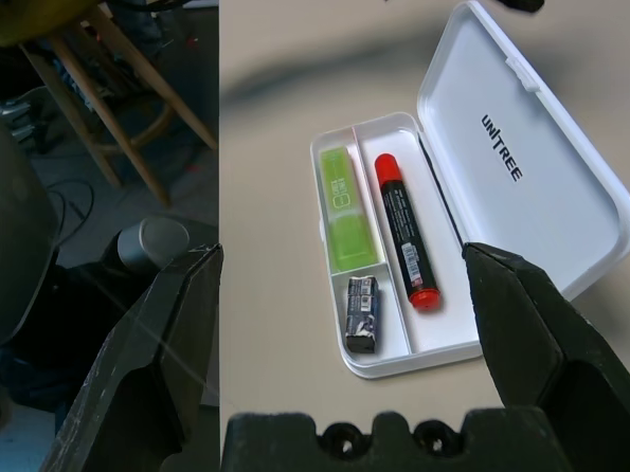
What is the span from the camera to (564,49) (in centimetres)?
34.4

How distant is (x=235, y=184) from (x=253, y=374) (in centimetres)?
16.3

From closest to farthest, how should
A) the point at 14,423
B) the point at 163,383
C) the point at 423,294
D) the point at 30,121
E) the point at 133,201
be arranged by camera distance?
1. the point at 163,383
2. the point at 423,294
3. the point at 14,423
4. the point at 133,201
5. the point at 30,121

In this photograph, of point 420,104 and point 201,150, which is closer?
point 420,104

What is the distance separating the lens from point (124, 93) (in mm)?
1699

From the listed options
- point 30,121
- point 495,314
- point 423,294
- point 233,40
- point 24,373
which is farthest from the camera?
point 30,121

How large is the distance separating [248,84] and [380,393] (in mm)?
336

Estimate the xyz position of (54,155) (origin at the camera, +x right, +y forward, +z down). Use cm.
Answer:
(-125.1, 197.7, -38.9)

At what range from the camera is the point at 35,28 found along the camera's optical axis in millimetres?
1033

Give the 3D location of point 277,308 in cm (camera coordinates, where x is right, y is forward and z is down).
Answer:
(-2.4, 27.1, 4.7)

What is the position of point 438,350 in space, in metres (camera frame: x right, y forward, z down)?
(0.065, 0.221, 0.061)

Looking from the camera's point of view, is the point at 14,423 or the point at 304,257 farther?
the point at 14,423

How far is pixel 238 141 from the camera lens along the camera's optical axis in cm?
38.1

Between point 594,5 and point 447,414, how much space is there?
0.381 meters

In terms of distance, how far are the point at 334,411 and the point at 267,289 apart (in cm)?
9.2

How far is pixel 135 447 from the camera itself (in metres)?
0.075

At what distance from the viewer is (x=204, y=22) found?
2351 millimetres

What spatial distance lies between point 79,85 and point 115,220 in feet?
1.662

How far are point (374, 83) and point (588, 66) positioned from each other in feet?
0.557

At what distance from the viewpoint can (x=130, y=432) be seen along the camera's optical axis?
0.074 metres

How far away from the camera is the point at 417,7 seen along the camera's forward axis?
43.9 centimetres

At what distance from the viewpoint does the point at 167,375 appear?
80mm

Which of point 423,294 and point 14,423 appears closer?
point 423,294
